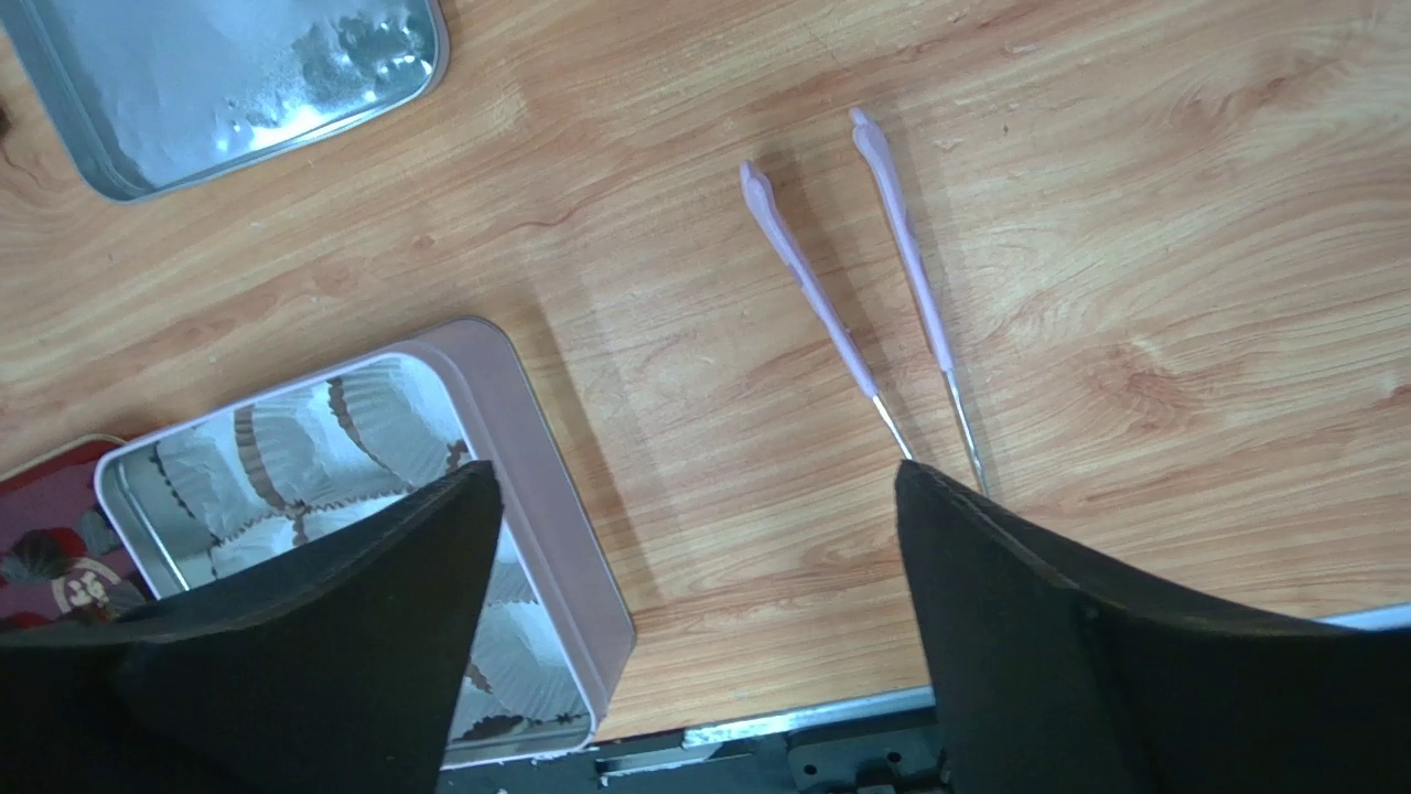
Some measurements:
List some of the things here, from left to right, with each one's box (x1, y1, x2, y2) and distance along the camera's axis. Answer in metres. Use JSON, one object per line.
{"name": "gray metal tray", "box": [0, 0, 449, 202], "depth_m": 0.301}
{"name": "red patterned box", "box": [0, 436, 149, 632], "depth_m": 0.395}
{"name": "beige plastic box", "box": [95, 319, 635, 768], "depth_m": 0.318}
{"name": "white paper baking cup", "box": [155, 416, 273, 538], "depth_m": 0.327}
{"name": "white paper baking cup", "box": [250, 384, 410, 509], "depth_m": 0.319}
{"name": "white paper baking cup", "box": [330, 357, 470, 487], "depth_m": 0.301}
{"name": "white paper baking cup", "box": [472, 603, 585, 721], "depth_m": 0.320}
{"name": "purple-handled metal tool", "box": [740, 161, 913, 460], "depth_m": 0.264}
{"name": "purple-handled metal tool", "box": [850, 108, 989, 496], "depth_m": 0.250}

